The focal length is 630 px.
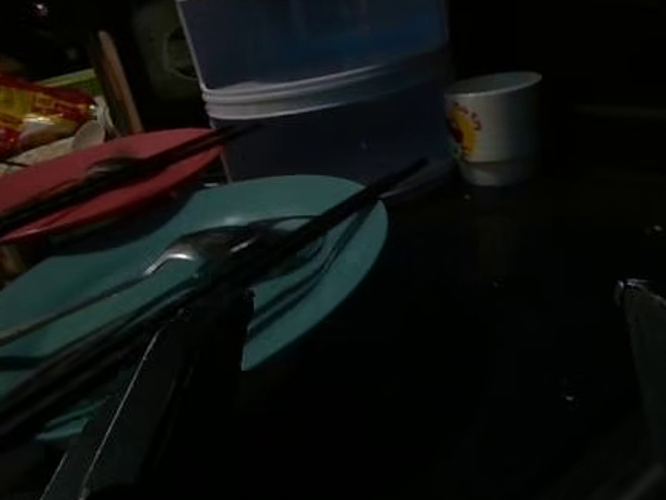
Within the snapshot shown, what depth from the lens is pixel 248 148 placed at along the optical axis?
510mm

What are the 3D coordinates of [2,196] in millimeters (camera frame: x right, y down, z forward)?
(-259, -44, 513)

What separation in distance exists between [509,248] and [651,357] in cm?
32.3

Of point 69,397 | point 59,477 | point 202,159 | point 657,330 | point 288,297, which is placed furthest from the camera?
point 202,159

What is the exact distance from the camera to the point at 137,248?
0.390 metres

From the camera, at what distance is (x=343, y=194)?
35.8cm

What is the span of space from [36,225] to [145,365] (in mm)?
349

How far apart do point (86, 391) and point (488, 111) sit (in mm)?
362

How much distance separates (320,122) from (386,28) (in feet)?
0.310

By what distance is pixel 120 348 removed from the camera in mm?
254

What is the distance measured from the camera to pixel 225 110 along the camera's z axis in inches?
21.02

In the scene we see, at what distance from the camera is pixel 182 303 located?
26.4cm

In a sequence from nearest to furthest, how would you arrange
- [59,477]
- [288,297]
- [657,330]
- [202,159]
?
[59,477]
[657,330]
[288,297]
[202,159]

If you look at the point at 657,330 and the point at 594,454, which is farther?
the point at 594,454

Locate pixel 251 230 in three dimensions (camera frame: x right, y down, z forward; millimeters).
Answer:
(-46, -12, 362)

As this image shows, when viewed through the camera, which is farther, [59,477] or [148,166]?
[148,166]

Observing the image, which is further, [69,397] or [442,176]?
[442,176]

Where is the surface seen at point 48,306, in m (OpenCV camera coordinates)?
(-0.151, 0.030, 0.350)

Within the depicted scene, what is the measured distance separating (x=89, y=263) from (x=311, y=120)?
0.213m

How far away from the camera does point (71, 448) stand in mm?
74

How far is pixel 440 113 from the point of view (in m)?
0.534

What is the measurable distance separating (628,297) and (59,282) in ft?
1.092

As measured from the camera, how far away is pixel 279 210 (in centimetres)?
38.0
